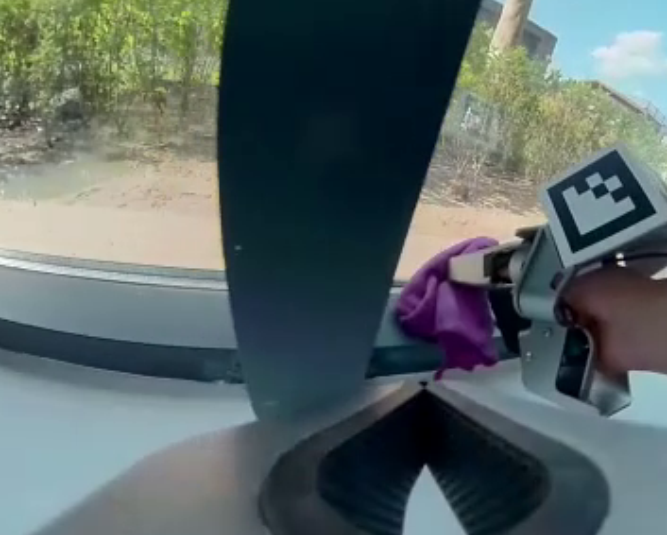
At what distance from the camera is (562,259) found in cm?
12.3

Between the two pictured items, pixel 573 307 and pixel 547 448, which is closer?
pixel 547 448

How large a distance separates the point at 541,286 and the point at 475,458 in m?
0.111

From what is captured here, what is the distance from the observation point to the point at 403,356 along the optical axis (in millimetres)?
279

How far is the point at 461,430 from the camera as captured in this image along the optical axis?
3.17 inches

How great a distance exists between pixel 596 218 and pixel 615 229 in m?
0.013

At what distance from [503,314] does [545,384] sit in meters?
0.080

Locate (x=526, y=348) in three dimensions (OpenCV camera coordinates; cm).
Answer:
(12.5, 5.8, 15.9)

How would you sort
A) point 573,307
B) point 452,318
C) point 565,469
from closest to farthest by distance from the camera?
1. point 565,469
2. point 573,307
3. point 452,318

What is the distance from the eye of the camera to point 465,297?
235 millimetres

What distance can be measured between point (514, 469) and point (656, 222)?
13.2 cm

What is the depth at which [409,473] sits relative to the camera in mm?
99

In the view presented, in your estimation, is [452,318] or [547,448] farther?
[452,318]

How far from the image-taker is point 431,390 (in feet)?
0.317

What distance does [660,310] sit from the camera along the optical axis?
0.293ft

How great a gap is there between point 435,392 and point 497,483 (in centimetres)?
3.8

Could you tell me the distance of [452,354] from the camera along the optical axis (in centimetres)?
23.8

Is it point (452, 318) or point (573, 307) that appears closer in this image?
point (573, 307)

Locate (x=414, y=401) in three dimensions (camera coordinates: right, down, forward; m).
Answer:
(0.027, 0.050, 0.097)

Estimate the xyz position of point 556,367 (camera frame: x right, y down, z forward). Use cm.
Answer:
(12.9, 6.5, 13.3)

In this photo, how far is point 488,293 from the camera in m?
0.230

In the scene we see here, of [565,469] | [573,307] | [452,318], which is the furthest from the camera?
[452,318]

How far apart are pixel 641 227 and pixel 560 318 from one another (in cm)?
6.9
